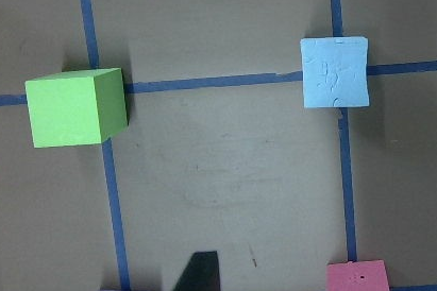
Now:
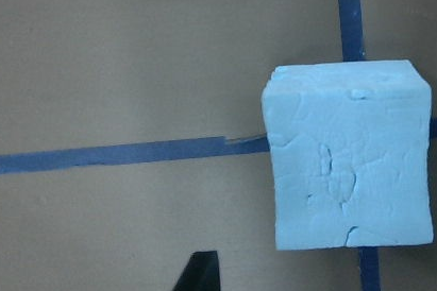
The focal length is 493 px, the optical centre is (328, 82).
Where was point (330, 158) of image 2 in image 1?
[327, 67]
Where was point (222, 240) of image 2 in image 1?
[272, 126]
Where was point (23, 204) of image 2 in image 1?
[174, 106]
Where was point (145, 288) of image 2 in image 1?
[231, 152]
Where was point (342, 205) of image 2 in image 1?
[332, 88]
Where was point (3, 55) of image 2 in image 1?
[173, 31]
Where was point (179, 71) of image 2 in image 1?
[256, 40]
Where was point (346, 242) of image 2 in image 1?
[333, 104]
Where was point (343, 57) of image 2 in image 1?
[333, 35]
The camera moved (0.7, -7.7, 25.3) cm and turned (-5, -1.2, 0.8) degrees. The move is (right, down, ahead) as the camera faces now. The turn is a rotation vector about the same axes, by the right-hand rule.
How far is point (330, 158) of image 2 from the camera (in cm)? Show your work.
In image 1: (327, 67)
Lens distortion: small
With the camera's turn undone = (327, 67) rotated by (5, 1.2, -0.8) degrees = (337, 24)
Shift in y = 24 - 158 = -134 px
Pixels from centre = 24 - 82 = -58 px
Depth = (focal length * move down - pixels from centre * move ahead) / shift = (493 * (-7.7) - (-58) * 25.3) / (-134) = (-3796.1 - (-1467.4)) / (-134) = -2328.7 / (-134) = 17.4 cm
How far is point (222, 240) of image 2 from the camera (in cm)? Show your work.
In image 1: (272, 126)
Lens distortion: small
With the camera's turn undone = (272, 126) rotated by (5, 1.2, -0.8) degrees = (283, 84)
Shift in y = 84 - 240 = -156 px
Pixels from centre = 84 - 82 = 2 px
Depth = (focal length * move down - pixels from centre * move ahead) / shift = (493 * (-7.7) - 2 * 25.3) / (-156) = (-3796.1 - 50.6) / (-156) = -3846.7 / (-156) = 24.7 cm
